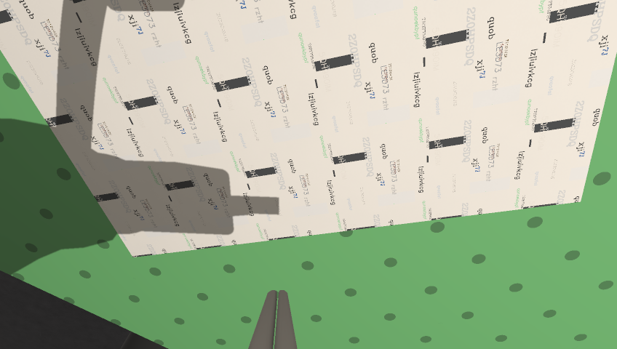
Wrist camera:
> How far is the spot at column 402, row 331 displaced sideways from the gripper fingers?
About 9.2 centimetres right, I think.
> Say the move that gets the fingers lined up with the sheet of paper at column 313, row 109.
Translate 1.8 centimetres right and 6.9 centimetres up.
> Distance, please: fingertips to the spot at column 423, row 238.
It's 11.2 centimetres.
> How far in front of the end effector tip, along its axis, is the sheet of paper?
Estimated 6.2 centimetres.
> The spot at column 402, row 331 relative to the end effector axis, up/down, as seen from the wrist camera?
Estimate: 11.3 centimetres down.
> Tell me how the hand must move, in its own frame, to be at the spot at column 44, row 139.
It's 14.2 centimetres left, 4.9 centimetres up and 7.9 centimetres forward.
